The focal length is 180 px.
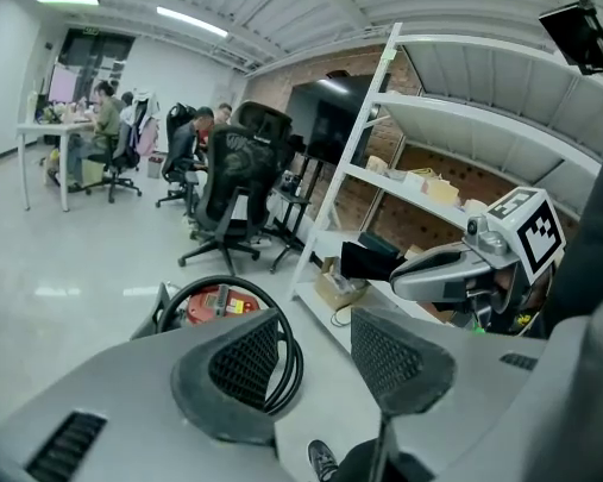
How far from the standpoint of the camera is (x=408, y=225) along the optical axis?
50.41 inches

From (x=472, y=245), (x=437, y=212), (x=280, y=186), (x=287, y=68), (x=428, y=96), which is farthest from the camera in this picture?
(x=287, y=68)

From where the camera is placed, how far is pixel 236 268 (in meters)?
1.47

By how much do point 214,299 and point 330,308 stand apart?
76.9cm

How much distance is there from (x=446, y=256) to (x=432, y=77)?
1439mm

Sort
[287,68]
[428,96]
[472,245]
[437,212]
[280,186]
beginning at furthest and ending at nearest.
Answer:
[287,68], [280,186], [428,96], [437,212], [472,245]

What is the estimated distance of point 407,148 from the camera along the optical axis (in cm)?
120.5

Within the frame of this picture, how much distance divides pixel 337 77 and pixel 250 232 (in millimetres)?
1457

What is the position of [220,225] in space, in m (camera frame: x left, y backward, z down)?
(0.508, -1.082, -0.091)

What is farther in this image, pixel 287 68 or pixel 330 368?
pixel 287 68

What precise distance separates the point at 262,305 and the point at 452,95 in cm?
207.5

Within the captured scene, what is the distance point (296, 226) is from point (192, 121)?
1.54 m

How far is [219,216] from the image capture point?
109.6cm

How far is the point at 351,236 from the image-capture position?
120.4cm

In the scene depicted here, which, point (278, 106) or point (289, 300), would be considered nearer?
point (289, 300)

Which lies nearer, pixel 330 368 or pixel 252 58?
pixel 330 368

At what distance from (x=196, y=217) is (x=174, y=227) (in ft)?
2.57

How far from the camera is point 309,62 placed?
2.00 meters

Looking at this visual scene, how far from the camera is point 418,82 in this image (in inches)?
40.36

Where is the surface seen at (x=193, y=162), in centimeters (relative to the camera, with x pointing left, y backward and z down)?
(111.2, -158.3, -77.1)

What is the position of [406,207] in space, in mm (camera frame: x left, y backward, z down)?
(-834, -1282, -255)

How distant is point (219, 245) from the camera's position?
1404 millimetres

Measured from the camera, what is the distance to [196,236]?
61.26 inches
